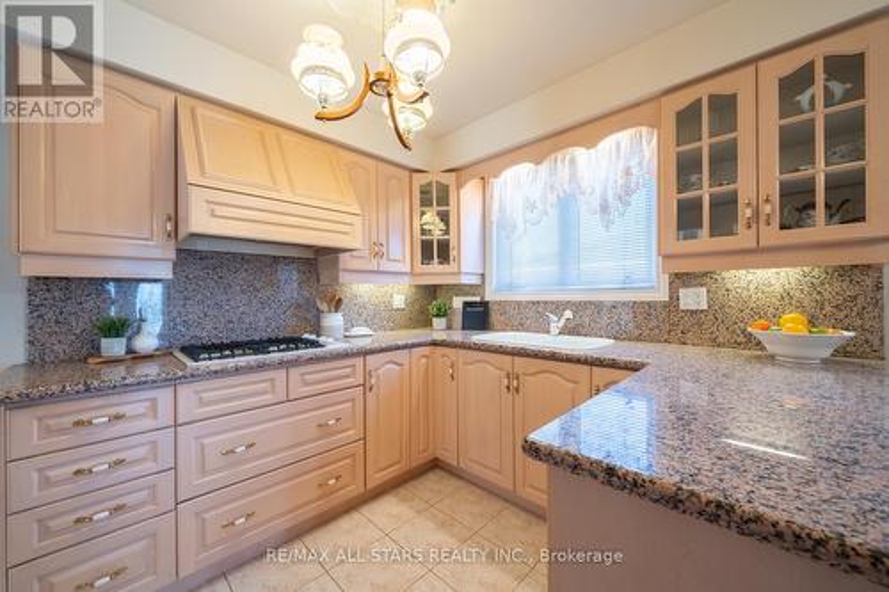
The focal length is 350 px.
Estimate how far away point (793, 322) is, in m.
1.361
